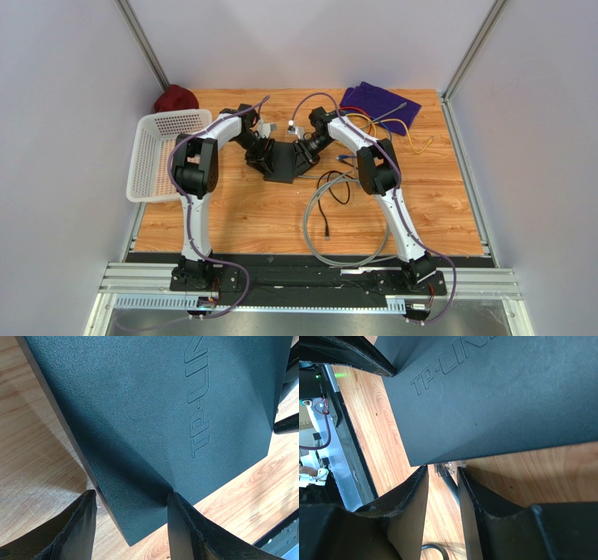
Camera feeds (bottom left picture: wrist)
Distance from the fingertips to the switch @ (145, 397): 2.4in.
